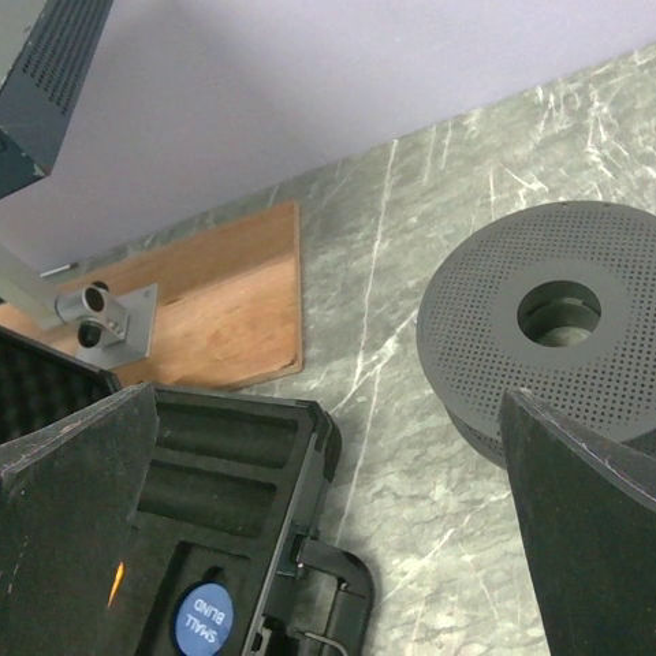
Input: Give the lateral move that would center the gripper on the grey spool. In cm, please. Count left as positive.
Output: -16.8
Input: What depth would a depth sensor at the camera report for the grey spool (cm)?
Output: 43.0
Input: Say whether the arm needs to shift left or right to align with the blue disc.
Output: left
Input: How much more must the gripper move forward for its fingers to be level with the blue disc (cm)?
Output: 2.4
